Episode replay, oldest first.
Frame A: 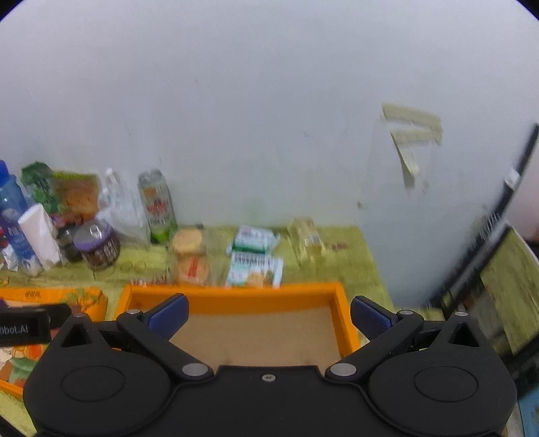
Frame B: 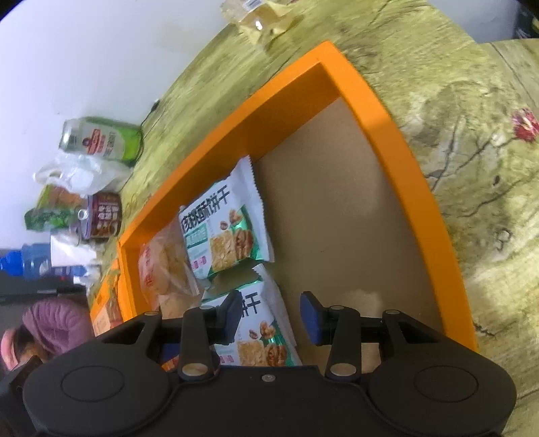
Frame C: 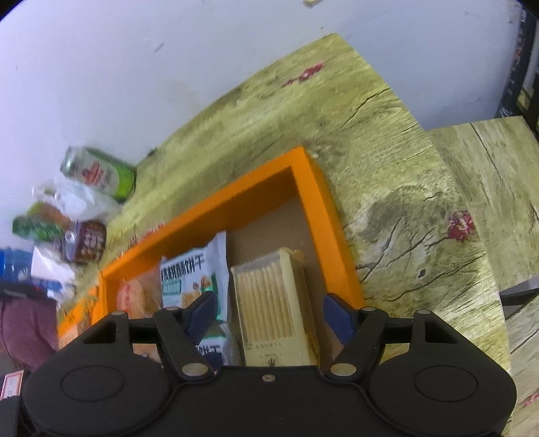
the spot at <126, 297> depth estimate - 0.308 m
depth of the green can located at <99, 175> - 0.397 m
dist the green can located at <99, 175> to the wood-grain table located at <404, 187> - 0.496 m
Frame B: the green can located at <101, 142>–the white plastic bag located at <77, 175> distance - 0.080 m
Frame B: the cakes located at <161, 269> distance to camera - 0.268 m
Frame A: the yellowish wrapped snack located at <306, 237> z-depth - 0.525 m
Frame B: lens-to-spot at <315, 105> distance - 0.181 m
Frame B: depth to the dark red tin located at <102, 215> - 0.433 m
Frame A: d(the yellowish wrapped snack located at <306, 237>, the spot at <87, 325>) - 0.481 m
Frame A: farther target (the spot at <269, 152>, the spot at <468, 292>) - the spot at <468, 292>
